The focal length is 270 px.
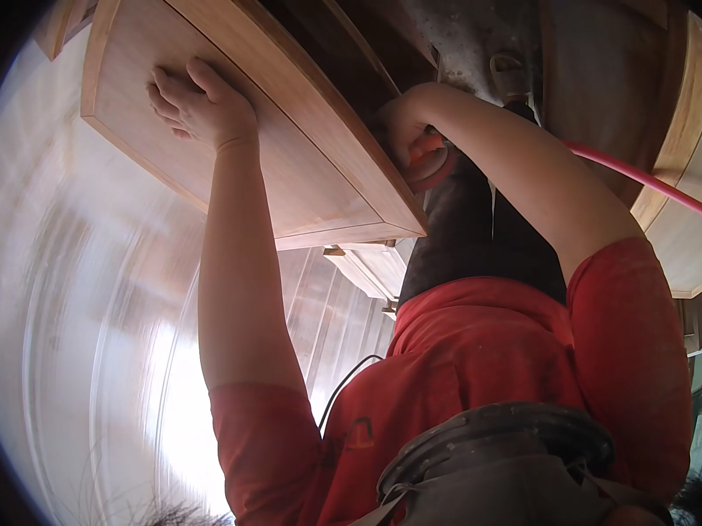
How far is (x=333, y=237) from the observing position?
0.447m

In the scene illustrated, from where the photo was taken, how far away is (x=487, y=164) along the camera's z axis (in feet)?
0.668

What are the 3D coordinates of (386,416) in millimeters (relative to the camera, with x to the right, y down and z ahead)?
(25, 117, 179)

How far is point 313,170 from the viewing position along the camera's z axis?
30.4 cm

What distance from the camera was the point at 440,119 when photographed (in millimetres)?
215

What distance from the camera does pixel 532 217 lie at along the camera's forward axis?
0.626 ft

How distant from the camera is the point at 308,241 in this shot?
1.622 ft

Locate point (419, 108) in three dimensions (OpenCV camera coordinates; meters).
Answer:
(0.064, -0.151, 0.227)

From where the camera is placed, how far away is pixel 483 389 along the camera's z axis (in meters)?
0.171

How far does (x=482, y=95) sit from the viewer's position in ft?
2.219

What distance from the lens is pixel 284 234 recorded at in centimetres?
48.8

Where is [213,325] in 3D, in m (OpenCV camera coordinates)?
(-0.112, 0.049, 0.194)

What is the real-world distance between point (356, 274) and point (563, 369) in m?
0.800

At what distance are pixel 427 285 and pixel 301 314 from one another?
0.685m

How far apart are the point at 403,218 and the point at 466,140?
154 millimetres

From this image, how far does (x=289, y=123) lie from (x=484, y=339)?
0.885 feet
